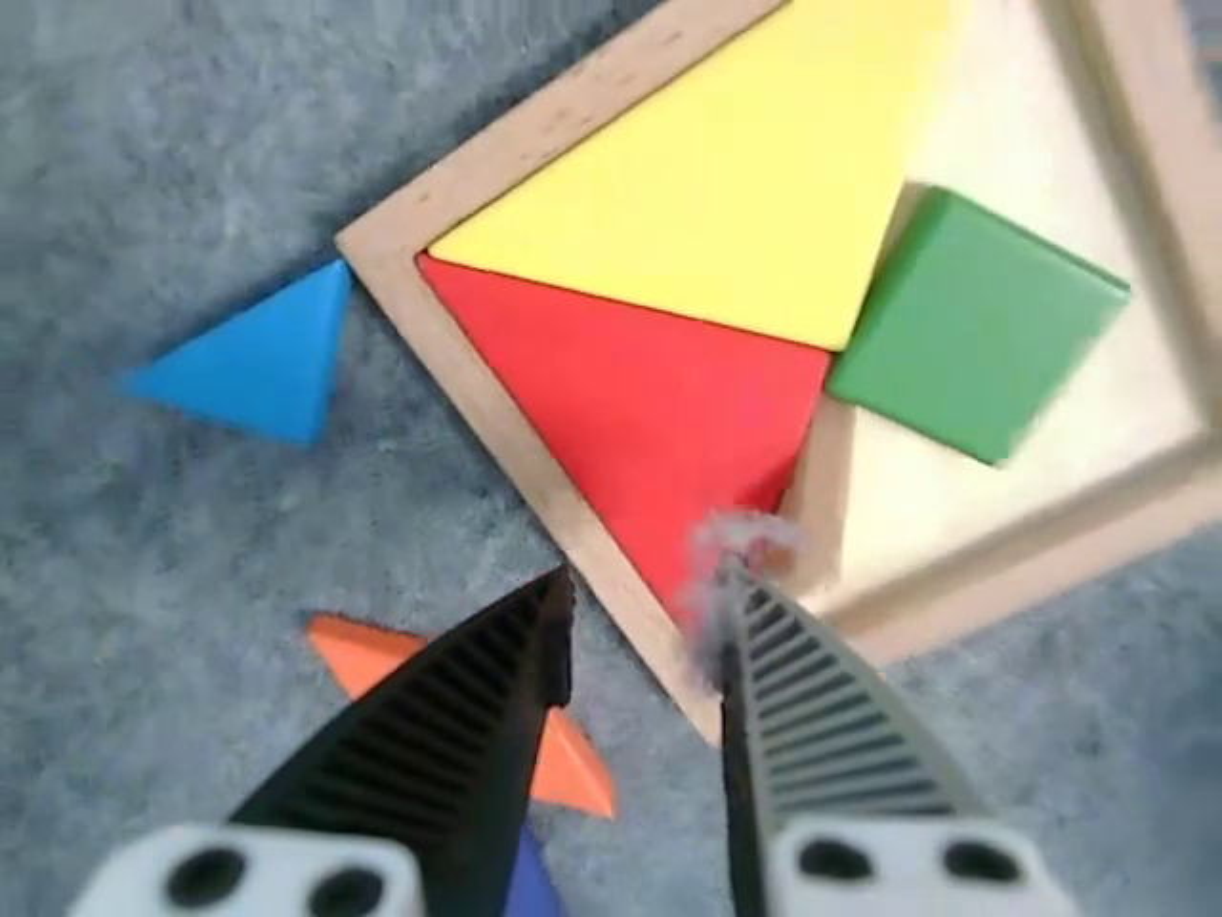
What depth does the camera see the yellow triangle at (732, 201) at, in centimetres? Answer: 13.0 cm from the camera.
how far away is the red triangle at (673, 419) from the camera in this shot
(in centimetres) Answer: It's 14.6 cm away.
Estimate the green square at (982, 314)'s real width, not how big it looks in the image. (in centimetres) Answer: Just about 3.4 cm.
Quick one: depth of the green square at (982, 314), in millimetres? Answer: 135 mm or so.
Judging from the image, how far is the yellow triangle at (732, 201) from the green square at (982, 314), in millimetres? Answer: The distance is about 43 mm.
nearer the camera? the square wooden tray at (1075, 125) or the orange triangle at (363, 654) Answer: Pretty sure it's the square wooden tray.
